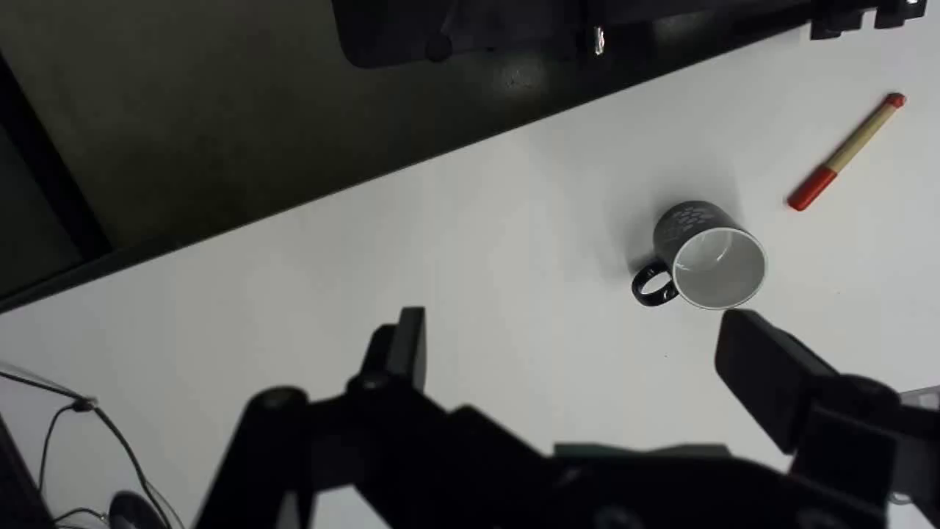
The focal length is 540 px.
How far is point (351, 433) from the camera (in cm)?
11.0
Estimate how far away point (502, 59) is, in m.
1.334
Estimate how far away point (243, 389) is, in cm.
78.4
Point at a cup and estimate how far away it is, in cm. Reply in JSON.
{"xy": [709, 254], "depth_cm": 59.6}
